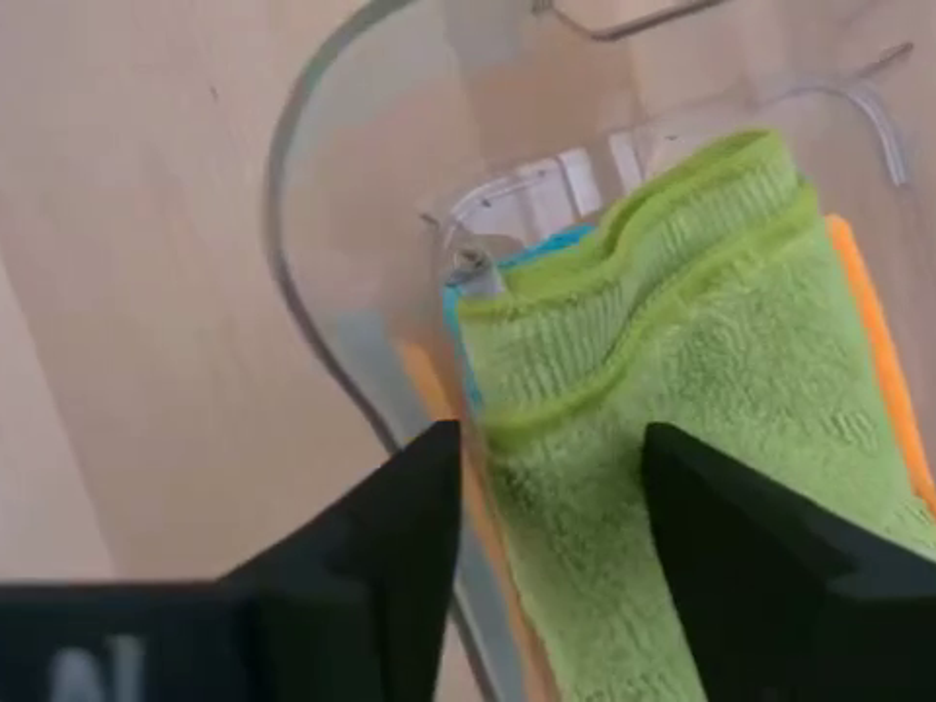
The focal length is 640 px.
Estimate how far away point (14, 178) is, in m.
0.179
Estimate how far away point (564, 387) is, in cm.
10.7
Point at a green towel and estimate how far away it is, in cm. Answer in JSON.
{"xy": [720, 371], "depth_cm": 11.4}
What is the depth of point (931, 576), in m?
0.061
